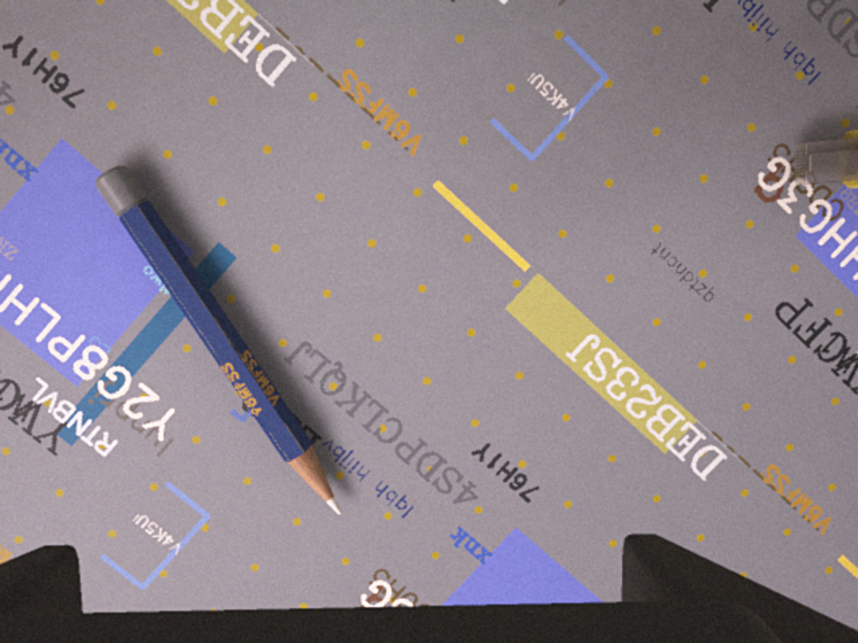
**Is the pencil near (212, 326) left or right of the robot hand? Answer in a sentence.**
Measured against the claw, the pencil near (212, 326) lies left.

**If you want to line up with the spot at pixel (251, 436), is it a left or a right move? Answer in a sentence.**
In this image, the spot at pixel (251, 436) sits on the gripper's left.

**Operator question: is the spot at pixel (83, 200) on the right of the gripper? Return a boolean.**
False

